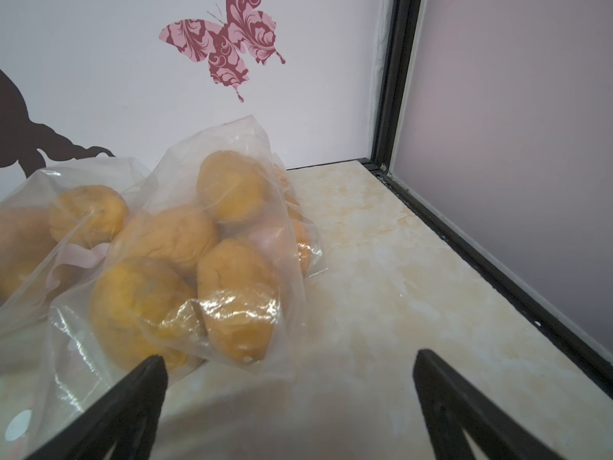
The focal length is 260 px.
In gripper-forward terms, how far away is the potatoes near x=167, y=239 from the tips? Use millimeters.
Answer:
Roughly 113 mm.
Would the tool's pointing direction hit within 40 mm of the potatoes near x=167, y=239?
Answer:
No.
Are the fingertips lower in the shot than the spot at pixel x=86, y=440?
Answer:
No.
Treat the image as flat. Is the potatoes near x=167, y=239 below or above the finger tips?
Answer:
Above.
